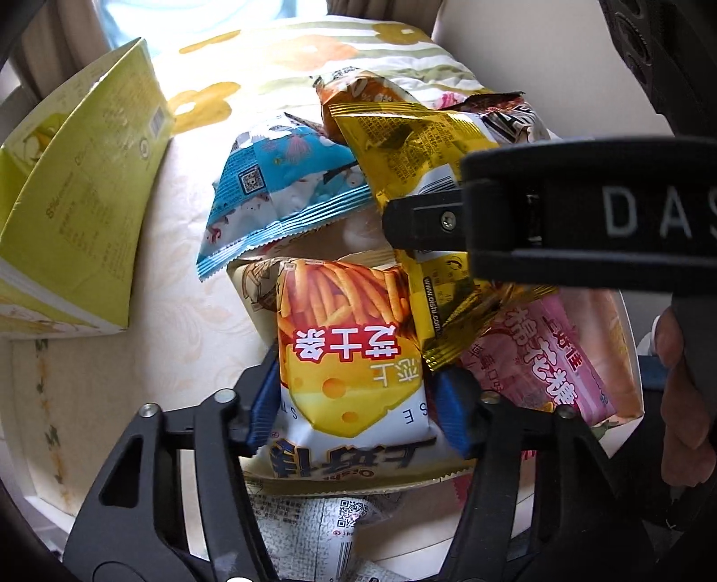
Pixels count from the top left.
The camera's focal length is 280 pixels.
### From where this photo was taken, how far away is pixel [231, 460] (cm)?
About 5.2 centimetres.

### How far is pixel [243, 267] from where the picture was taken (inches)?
4.5 inches or so.

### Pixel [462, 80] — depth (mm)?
Its depth is about 611 millimetres.

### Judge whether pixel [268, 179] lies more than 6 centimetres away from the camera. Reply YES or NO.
YES.

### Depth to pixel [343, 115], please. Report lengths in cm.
Looks like 10.2 centimetres.

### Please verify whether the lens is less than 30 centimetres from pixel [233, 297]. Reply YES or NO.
YES.

